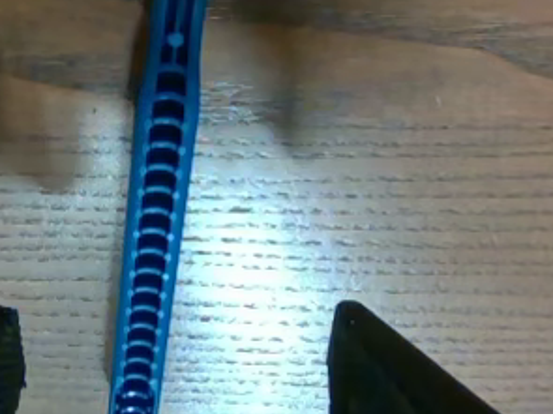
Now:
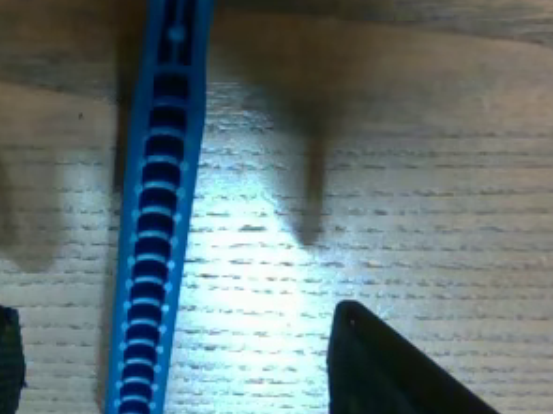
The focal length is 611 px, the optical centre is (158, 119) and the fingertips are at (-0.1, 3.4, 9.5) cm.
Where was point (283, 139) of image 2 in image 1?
[267, 131]
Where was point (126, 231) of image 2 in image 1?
[132, 211]
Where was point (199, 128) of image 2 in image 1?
[195, 120]
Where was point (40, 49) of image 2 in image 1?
[59, 52]
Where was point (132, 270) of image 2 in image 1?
[136, 248]
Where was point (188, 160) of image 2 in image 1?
[185, 146]
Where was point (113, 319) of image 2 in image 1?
[120, 293]
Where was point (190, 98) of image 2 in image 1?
[187, 94]
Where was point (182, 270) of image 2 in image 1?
[180, 247]
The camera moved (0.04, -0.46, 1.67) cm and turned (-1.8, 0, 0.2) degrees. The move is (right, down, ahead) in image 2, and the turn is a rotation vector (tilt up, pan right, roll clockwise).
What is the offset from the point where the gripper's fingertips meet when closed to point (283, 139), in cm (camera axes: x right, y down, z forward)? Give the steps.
Same point in image 1: (267, 131)
Lens distortion: small
Without the rotation = (267, 131) rotated by (1.8, 0, -0.2) degrees = (267, 111)
Parallax in y = 111 - 139 = -28 px
Pixels from centre = 111 - 119 = -8 px
Depth = (focal length * move down - pixels from centre * move ahead) / parallax = (611 * (-0.46) - (-8) * 1.67) / (-28) = (-281.06 - (-13.36)) / (-28) = -267.7 / (-28) = 9.6 cm
Right of the camera = (x - centre x) * depth / focal length = (283 - 158) * 9.6 / 611 = 2.0 cm
Down from the camera = (y - centre y) * depth / focal length = (139 - 119) * 9.6 / 611 = 0.3 cm
Offset = (right, down, depth) - fingertips = (2.0, 0.3, 9.6) - (-0.1, 3.4, 9.5) = (2.1, -3.1, 0.1) cm
If I closed now, would that point be between the fingertips? no
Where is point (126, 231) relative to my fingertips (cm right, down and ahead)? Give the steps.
Same point in image 1: (132, 211)
Lens distortion: small
Without the rotation = (132, 211) rotated by (1.8, 0, -0.2) degrees = (132, 192)
Parallax in y = 192 - 231 = -39 px
Pixels from centre = 192 - 119 = 73 px
Depth = (focal length * move down - pixels from centre * move ahead) / parallax = (611 * (-0.46) - 73 * 1.67) / (-39) = (-281.06 - 121.91) / (-39) = -402.97 / (-39) = 10.3 cm
Right of the camera = (x - centre x) * depth / focal length = (126 - 158) * 10.3 / 611 = -0.5 cm
Down from the camera = (y - centre y) * depth / focal length = (231 - 119) * 10.3 / 611 = 1.9 cm
Offset = (right, down, depth) - fingertips = (-0.5, 1.9, 10.3) - (-0.1, 3.4, 9.5) = (-0.4, -1.5, 0.8) cm
If I closed now, would that point be between the fingertips? maybe
